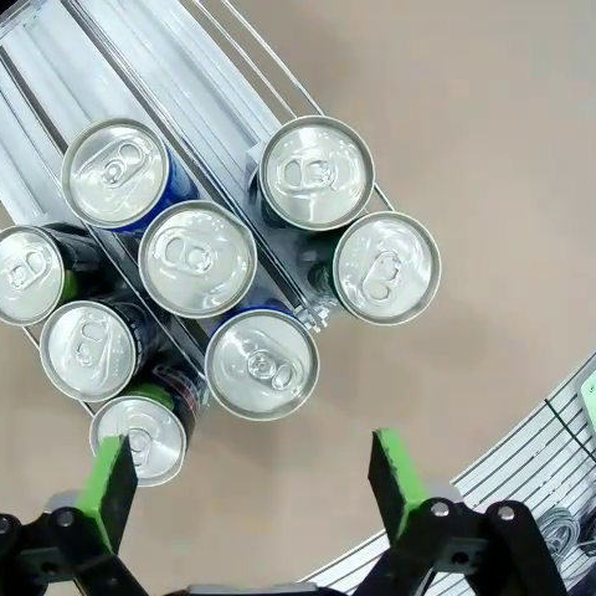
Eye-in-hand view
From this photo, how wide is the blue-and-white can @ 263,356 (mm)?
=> 52
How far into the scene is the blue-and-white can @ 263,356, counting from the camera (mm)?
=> 197
